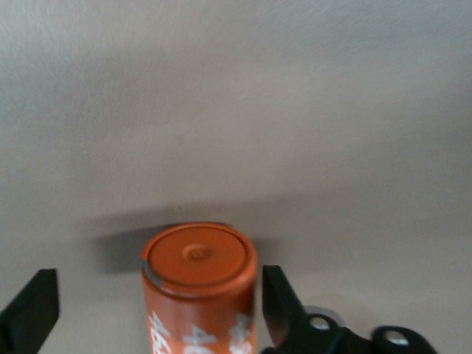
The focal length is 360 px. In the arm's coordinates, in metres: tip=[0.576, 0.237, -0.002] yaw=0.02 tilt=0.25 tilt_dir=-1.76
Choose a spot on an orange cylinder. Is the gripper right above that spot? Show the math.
Orange cylinder: pixel (198, 271)
Where the gripper would land: (162, 275)
Gap right in the image ≈ 0.017 m
Gap up in the image ≈ 0.025 m
Image right, in the arm's axes = (cos(yaw), sin(yaw)) = (cos(0.02), sin(0.02)) = (1.000, 0.020)
Image up, in the arm's axes = (-sin(yaw), cos(yaw)) = (-0.020, 1.000)
Move = gap right × image right + gap up × image up = 0.017 × (1.000, 0.020) + 0.025 × (-0.020, 1.000) = (0.017, 0.025) m
Goal = tip + move = (0.576, 0.237) + (0.017, 0.025) = (0.593, 0.262) m
Distance to move = √(0.017² + 0.025²) = 0.030 m
Lined up (within 0.02 m)? 0.030 ≥ 0.02, so no
